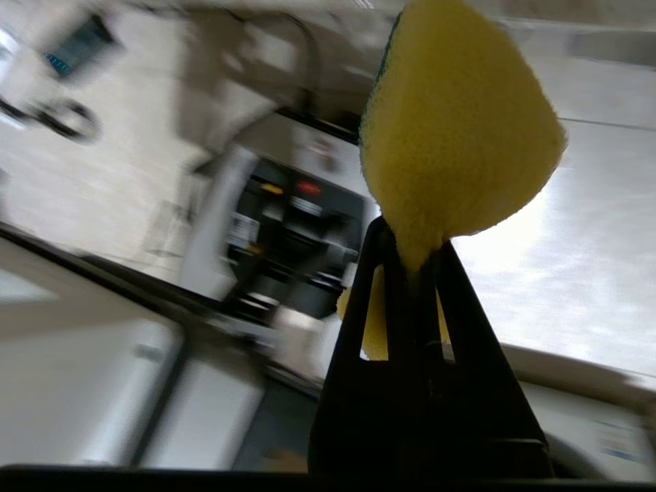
Determine the distance from the surface at (481,185) to the surface at (53,363). (in cm)
=> 27.5 cm
From the camera, how far is the surface at (53,363)? (in cm)
=> 27.5 cm
dist the surface at (111,385) to the surface at (495,64)? (in cm)
=> 33.4 cm
